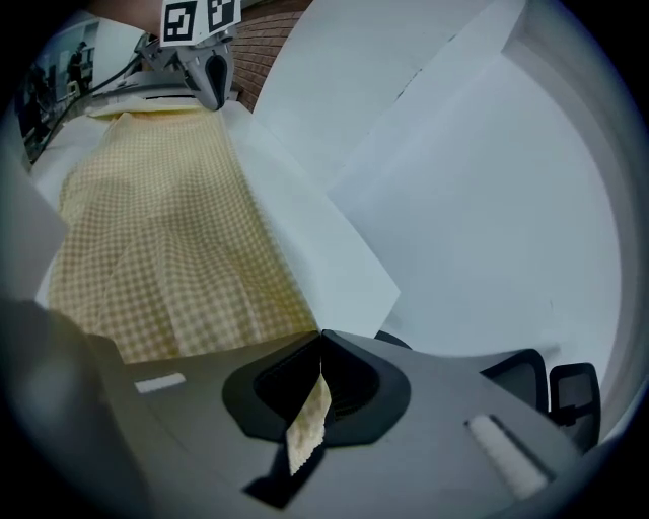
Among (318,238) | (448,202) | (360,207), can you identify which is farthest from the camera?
(360,207)

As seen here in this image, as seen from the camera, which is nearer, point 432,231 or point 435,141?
point 435,141

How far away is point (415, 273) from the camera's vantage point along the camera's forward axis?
41.4 cm

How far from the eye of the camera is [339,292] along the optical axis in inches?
7.29

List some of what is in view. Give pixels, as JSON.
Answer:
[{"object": "pants", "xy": [152, 234]}]

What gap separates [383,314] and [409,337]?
0.44m

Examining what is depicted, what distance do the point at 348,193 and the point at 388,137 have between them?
15.1 centimetres

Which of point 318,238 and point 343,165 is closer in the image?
point 318,238

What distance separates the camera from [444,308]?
381mm

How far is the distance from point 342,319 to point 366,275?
0.291ft

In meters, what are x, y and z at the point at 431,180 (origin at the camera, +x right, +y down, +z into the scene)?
(0.264, -0.182, 0.302)

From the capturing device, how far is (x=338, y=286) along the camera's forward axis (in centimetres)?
19.0

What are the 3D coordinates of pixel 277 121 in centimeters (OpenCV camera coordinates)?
(-11.4, -34.4, 30.7)

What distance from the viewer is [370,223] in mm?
451

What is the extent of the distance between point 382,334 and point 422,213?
324mm

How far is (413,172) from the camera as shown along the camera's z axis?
320mm

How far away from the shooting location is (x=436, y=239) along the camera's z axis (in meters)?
0.34

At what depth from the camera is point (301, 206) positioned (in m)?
0.24
